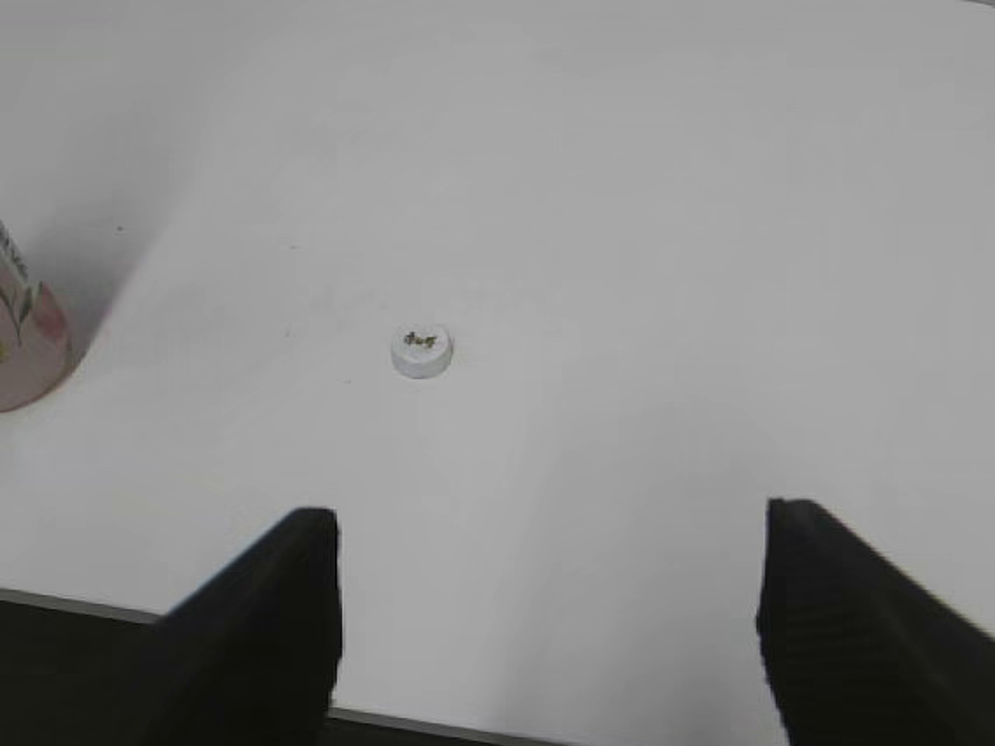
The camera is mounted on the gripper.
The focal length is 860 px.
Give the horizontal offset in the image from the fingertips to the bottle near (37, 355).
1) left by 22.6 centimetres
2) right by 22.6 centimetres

1) left by 22.6 centimetres

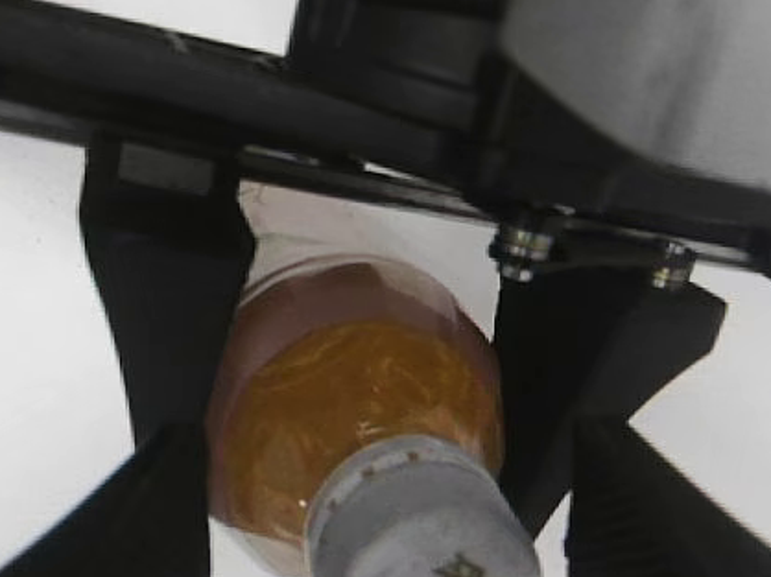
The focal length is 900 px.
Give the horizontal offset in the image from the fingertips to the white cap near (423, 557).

Right by 0.3 centimetres.

